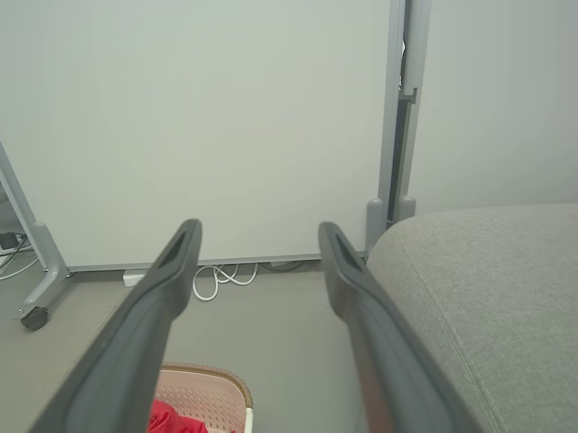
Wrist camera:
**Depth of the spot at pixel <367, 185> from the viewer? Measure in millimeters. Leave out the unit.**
752

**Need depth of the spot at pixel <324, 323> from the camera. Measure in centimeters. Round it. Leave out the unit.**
73

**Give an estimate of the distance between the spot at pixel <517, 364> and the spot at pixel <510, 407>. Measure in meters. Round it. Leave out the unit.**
0.04

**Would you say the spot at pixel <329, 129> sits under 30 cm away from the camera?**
no

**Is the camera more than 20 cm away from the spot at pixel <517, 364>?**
yes

